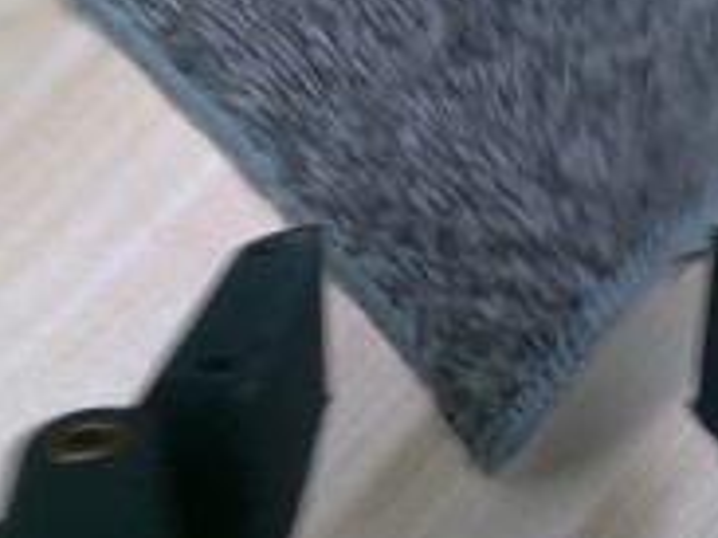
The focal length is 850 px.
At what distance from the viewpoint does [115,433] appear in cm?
7.0

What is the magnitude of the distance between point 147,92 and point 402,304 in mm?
62

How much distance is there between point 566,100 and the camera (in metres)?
0.144

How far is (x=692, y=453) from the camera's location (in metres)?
0.120

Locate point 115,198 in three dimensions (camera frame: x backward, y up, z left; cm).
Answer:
(-14.8, 1.2, 4.0)

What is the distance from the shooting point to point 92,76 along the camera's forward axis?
0.521ft

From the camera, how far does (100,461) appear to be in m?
0.067

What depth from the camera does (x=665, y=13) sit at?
0.487 ft

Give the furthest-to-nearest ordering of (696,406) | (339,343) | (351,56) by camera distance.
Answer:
(351,56)
(339,343)
(696,406)

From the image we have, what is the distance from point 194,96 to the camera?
0.155m

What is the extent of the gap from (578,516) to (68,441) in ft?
0.248

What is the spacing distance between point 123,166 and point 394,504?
0.242ft

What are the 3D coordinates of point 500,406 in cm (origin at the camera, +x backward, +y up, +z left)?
(-12.6, -2.0, -2.1)

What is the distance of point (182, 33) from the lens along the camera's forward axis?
0.160 m

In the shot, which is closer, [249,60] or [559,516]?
[559,516]

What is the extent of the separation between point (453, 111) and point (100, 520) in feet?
0.335

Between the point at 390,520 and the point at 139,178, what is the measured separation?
71 mm

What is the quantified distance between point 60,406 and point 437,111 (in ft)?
0.252

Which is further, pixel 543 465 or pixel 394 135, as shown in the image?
pixel 394 135

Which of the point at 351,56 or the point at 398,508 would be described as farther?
the point at 351,56

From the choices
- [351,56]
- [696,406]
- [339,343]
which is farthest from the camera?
[351,56]

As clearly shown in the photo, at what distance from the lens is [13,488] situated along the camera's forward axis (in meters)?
0.065

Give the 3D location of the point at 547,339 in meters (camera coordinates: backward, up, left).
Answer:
(-0.129, -0.011, -0.029)
